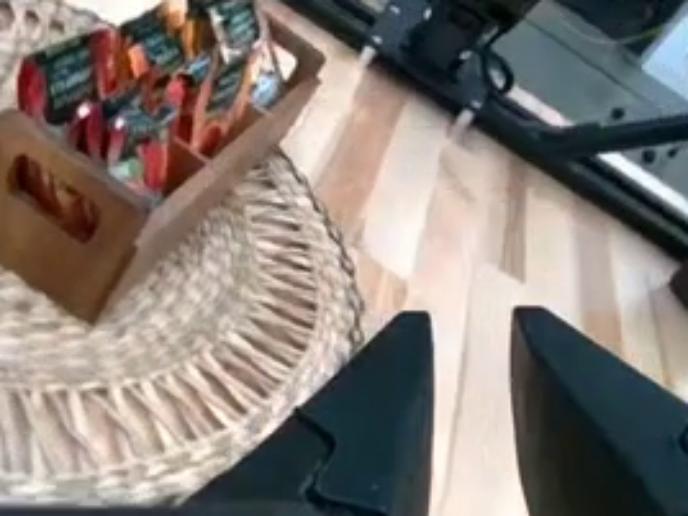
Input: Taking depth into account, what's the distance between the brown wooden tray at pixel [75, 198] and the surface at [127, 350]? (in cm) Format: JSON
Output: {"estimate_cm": 7.1}
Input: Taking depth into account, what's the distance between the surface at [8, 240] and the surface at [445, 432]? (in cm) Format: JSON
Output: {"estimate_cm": 23.2}
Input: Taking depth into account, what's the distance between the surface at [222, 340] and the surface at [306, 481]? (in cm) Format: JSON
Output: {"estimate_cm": 34.0}
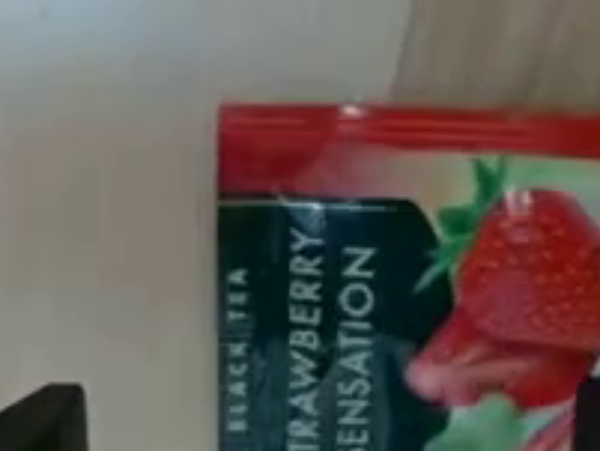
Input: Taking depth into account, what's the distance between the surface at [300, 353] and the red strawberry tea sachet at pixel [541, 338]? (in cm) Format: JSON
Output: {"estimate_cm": 3.1}
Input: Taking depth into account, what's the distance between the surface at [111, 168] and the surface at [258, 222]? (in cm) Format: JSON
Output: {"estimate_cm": 2.0}
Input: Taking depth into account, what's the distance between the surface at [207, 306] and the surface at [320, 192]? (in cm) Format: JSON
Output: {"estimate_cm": 2.3}
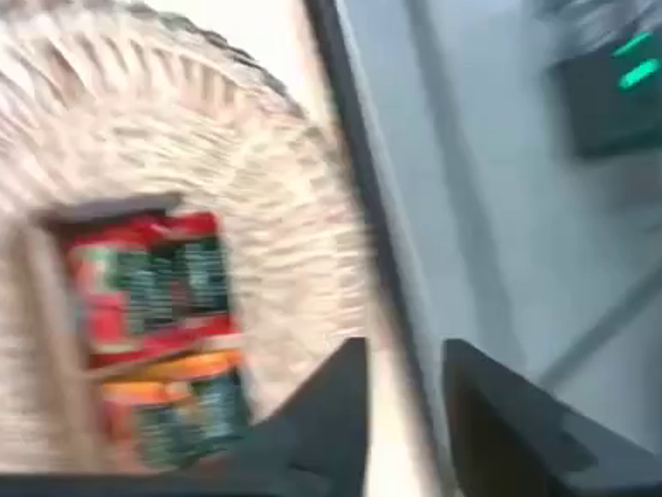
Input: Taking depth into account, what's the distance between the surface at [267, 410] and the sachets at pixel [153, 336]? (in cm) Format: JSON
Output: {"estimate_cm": 14.2}
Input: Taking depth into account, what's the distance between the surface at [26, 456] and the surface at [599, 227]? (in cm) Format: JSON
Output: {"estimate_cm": 281.5}
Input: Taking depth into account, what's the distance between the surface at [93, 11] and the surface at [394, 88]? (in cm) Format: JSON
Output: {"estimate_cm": 157.2}
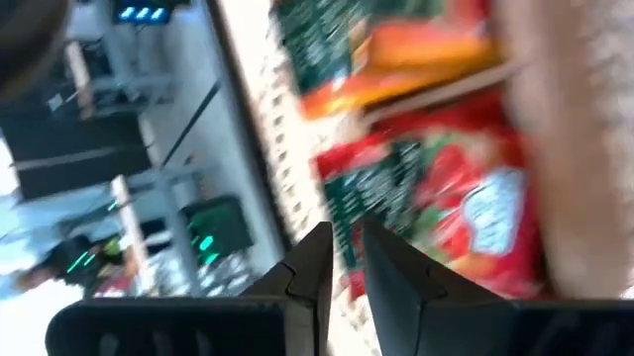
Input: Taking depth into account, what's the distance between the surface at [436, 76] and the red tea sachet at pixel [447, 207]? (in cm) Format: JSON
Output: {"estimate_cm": 4.7}
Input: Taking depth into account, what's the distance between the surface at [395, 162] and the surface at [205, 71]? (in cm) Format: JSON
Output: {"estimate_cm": 262.5}
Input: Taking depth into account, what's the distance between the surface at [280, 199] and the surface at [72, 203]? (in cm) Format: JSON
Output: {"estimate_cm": 339.4}
